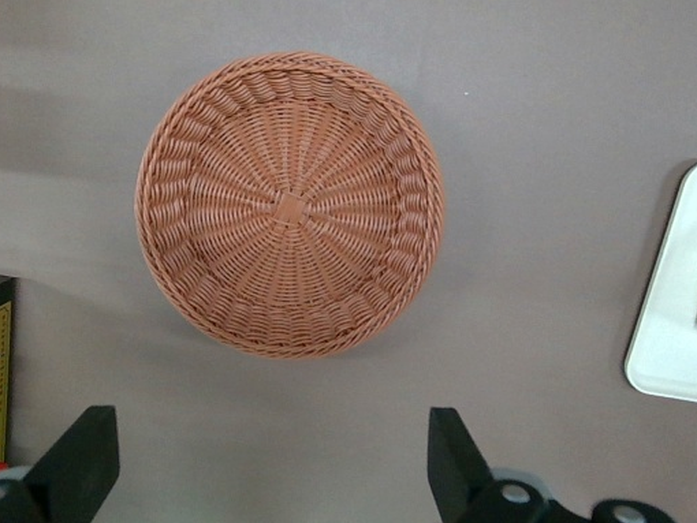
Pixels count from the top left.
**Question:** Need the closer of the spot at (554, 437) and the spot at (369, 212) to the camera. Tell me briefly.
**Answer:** The spot at (369, 212).

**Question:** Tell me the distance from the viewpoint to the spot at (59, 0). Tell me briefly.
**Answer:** 49.1 cm, roughly.

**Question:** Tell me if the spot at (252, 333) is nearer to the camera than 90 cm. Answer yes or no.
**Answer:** yes

